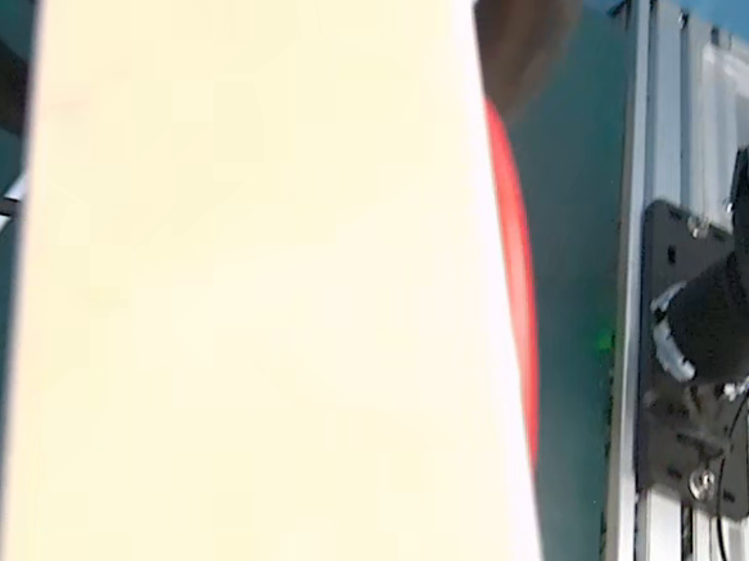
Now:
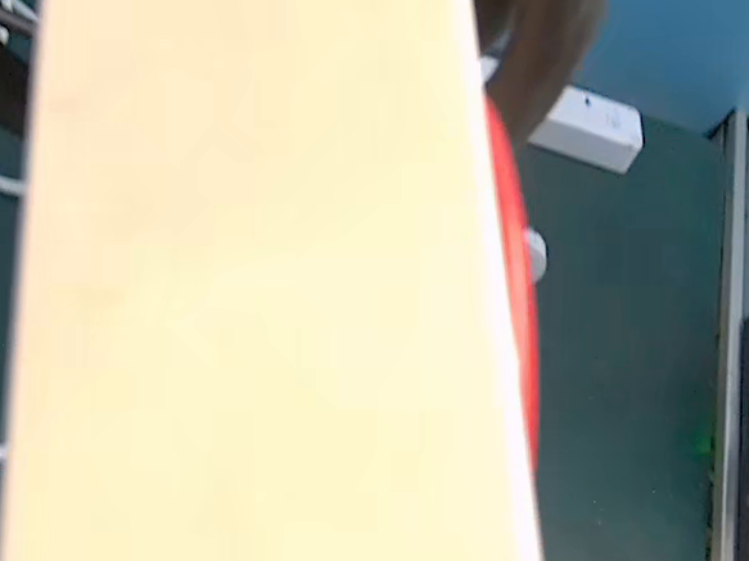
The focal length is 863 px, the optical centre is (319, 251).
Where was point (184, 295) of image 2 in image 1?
moved
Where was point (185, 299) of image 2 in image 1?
moved
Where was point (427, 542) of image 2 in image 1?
moved
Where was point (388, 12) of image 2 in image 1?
moved
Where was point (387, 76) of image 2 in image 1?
moved
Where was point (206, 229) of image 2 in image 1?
moved
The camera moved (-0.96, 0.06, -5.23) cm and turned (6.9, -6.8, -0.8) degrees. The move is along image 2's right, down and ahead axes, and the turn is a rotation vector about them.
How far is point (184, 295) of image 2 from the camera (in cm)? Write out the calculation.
In image 1: it moved, so can't triangulate
Depth by eye ≈ 5.1 cm
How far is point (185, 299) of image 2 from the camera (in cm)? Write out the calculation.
In image 1: it moved, so can't triangulate
Depth by eye ≈ 5.1 cm
